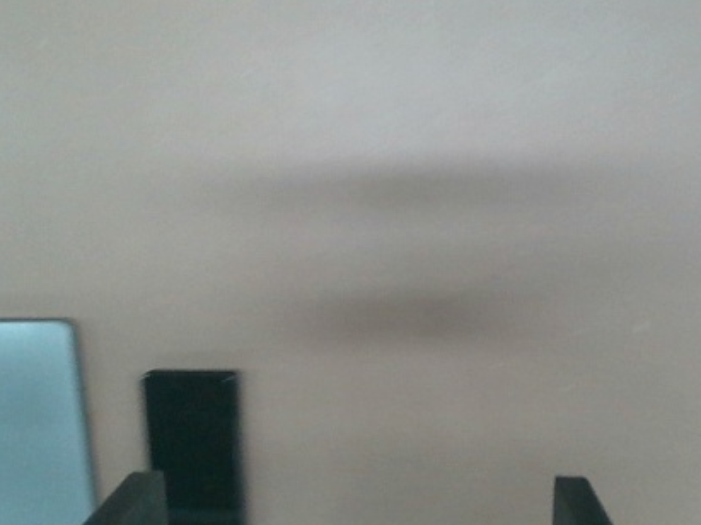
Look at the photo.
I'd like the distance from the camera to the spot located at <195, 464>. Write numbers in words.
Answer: Fifty-two centimetres
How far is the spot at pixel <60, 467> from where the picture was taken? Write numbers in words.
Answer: Fifty-three centimetres
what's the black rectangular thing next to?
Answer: It's just right of a silvery-blue flat object with a rounded corner.
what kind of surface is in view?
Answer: plain, pale grey-beige surface
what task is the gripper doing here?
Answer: can't tell, gripper open and holding nothing visible
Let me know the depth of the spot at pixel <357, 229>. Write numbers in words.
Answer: Forty-seven centimetres
